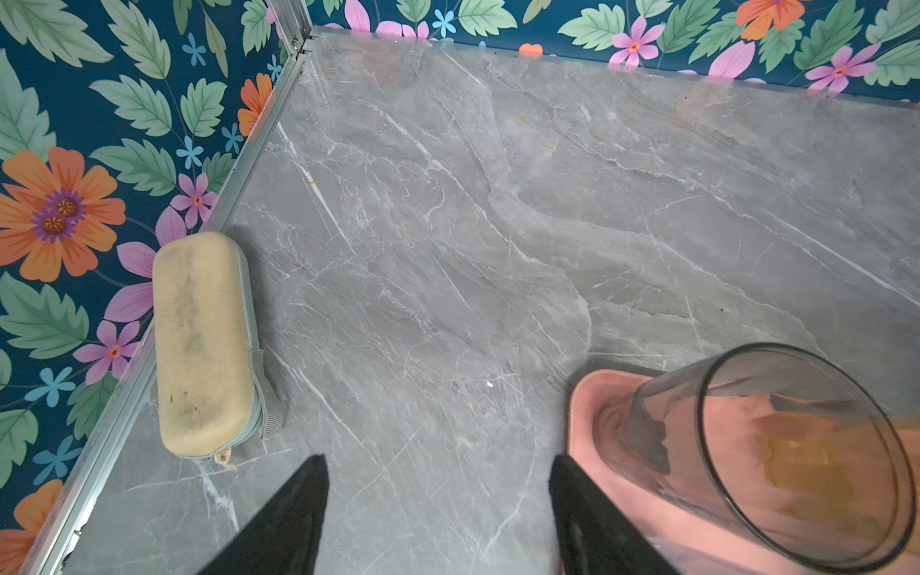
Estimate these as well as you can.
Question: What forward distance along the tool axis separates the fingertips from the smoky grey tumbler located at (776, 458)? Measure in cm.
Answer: 6.2

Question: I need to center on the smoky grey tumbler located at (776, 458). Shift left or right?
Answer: right

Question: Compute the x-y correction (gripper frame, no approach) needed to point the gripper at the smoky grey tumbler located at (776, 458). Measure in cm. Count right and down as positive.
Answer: 19.5, 7.6

